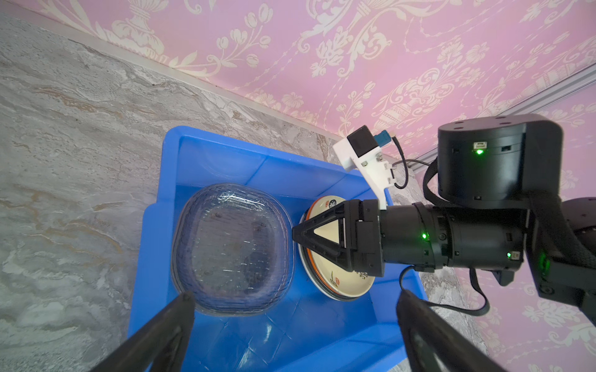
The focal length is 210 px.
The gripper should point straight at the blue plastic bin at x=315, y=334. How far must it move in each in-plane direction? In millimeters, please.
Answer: right by 28, down by 221
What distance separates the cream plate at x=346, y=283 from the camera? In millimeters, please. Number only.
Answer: 318
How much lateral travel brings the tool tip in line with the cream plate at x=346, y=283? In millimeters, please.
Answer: right by 77
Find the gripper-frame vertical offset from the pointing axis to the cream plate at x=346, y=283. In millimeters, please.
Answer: down by 184
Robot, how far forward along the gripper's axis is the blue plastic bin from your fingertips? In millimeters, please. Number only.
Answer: 109
